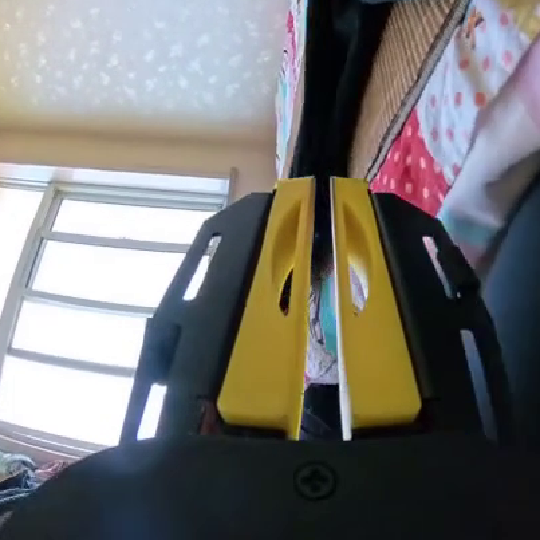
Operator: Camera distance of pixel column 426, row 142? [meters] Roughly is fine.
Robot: 0.2 m.
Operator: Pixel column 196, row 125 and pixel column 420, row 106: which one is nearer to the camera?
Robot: That's pixel column 420, row 106.
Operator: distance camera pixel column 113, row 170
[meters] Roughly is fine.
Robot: Somewhere near 2.3 m.
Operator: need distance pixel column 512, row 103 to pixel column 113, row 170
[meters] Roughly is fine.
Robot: About 2.5 m apart.
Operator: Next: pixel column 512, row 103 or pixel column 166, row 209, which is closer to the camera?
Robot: I'd say pixel column 512, row 103.
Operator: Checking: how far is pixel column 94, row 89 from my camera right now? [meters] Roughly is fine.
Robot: Approximately 2.0 m.
